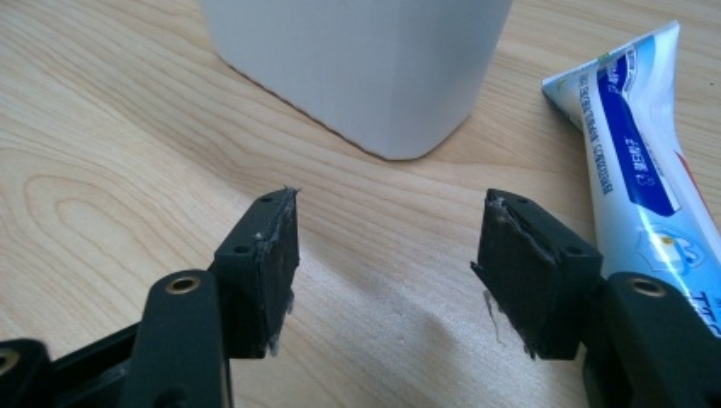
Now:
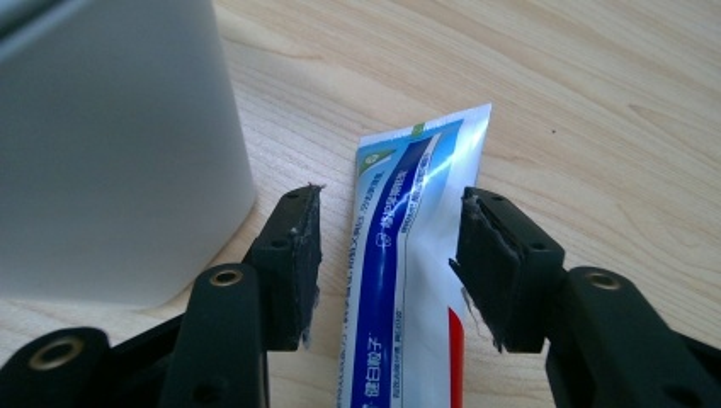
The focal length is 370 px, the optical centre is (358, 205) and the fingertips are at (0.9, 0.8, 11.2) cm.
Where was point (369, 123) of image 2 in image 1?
[546, 72]
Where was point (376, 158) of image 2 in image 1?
[573, 81]
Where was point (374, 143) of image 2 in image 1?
[562, 76]
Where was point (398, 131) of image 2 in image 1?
[582, 67]
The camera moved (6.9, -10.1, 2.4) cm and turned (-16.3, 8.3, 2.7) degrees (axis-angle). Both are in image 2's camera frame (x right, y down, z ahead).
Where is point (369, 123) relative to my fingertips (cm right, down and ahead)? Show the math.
Match in image 1: (546, 72)
Lens distortion: small
Without the rotation = (546, 72) rotated by (16.3, -8.3, -2.7) degrees = (497, -59)
Disparity in y = -59 - 123 = -182 px
Pixels from centre = -59 - 205 = -264 px
Depth = (focal length × move down - pixels from centre × move ahead) / disparity = (370 × (-10.1) - (-264) × 2.4) / (-182) = (-3737 - (-633.6)) / (-182) = -3103.4 / (-182) = 17.1 cm
Right of the camera = (x - centre x) × depth / focal length = (369 - 358) × 17.1 / 370 = 0.5 cm
Down from the camera = (y - centre y) × depth / focal length = (123 - 205) × 17.1 / 370 = -3.8 cm
From the fingertips = (right, down, depth) - fingertips = (0.5, -3.8, 17.1) - (0.9, 0.8, 11.2) = (-0.4, -4.6, 5.9) cm
Between the fingers? no
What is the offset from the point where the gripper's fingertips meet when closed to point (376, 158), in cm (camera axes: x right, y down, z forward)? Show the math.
Match in image 1: (573, 81)
Lens distortion: small
Without the rotation = (573, 81) rotated by (16.3, -8.3, -2.7) degrees = (523, -47)
Disparity in y = -47 - 158 = -205 px
Pixels from centre = -47 - 205 = -252 px
Depth = (focal length × move down - pixels from centre × move ahead) / disparity = (370 × (-10.1) - (-252) × 2.4) / (-205) = (-3737 - (-604.8)) / (-205) = -3132.2 / (-205) = 15.3 cm
Right of the camera = (x - centre x) × depth / focal length = (376 - 358) × 15.3 / 370 = 0.7 cm
Down from the camera = (y - centre y) × depth / focal length = (158 - 205) × 15.3 / 370 = -1.9 cm
From the fingertips = (right, down, depth) - fingertips = (0.7, -1.9, 15.3) - (0.9, 0.8, 11.2) = (-0.2, -2.7, 4.1) cm
Between the fingers? no
